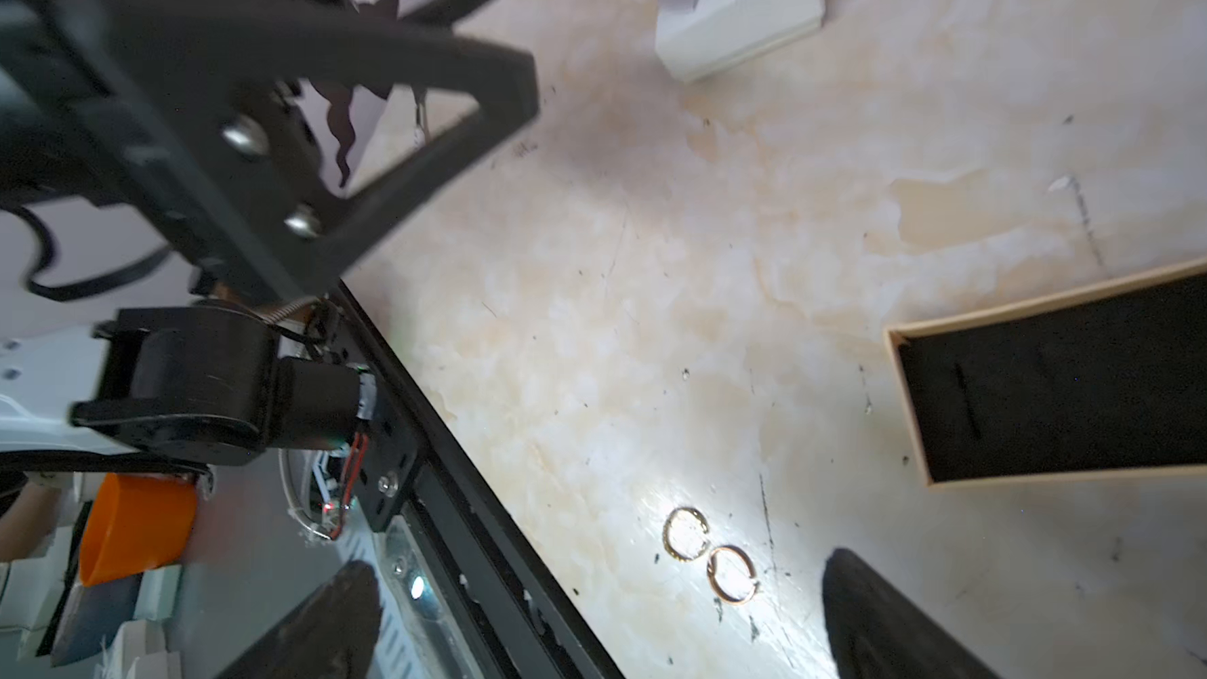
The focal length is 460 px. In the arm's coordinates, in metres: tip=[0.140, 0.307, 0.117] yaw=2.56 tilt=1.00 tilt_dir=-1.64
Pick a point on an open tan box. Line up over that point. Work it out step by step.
Open tan box: at (1094, 381)
Going straight down, the gripper lands at: (777, 547)
Error right in the image ≈ 0.097 m
Error up in the image ≈ 0.044 m
Image right, in the arm's axes = (cos(yaw), sin(yaw)) = (cos(2.56), sin(2.56)) = (-0.836, 0.549)
Image up, in the arm's axes = (-sin(yaw), cos(yaw)) = (-0.549, -0.836)
Move = error right × image right + error up × image up = 0.097 × (-0.836, 0.549) + 0.044 × (-0.549, -0.836) = (-0.105, 0.016) m
Target = tip + move = (0.140, 0.307) + (-0.105, 0.016) = (0.035, 0.323) m
Length of the move = √((-0.105)² + 0.016²) = 0.106 m
Lined up before the move (within 0.02 m)? 0.106 ≥ 0.02, so no
